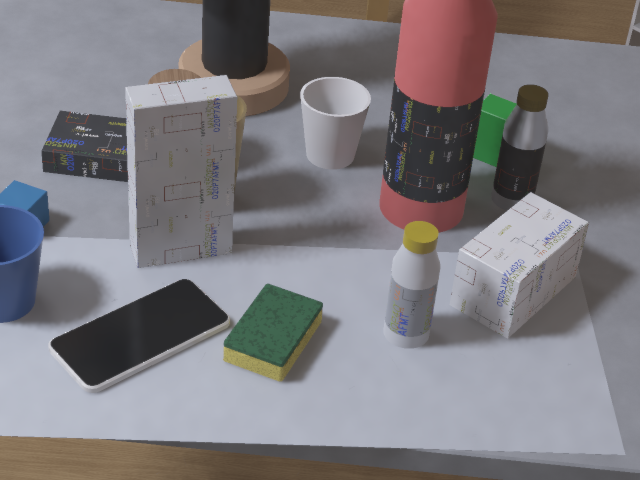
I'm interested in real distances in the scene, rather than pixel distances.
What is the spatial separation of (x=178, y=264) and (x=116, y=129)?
0.198 meters

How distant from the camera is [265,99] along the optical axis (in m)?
1.500

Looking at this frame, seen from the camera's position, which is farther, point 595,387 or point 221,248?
point 221,248

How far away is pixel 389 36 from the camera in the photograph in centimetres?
166.1

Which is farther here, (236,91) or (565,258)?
(236,91)

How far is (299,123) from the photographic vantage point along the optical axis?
150.4 centimetres

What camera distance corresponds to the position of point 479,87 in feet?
4.186

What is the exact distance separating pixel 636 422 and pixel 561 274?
0.566ft

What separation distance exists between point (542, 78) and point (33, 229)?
0.675 metres

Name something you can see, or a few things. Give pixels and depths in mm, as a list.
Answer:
- phone [138, 335]: 1217 mm
- bottle [413, 287]: 1191 mm

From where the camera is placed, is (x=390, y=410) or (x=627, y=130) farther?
(x=627, y=130)

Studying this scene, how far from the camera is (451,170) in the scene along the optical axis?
52.10 inches

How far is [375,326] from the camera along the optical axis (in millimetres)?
1259

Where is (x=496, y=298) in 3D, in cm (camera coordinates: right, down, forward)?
(16.2, 5.4, 124.2)

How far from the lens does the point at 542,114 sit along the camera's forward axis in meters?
1.345

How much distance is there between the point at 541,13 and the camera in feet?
11.295

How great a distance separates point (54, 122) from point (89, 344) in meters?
0.320

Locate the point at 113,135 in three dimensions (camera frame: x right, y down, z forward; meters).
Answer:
(-0.216, -0.109, 1.415)
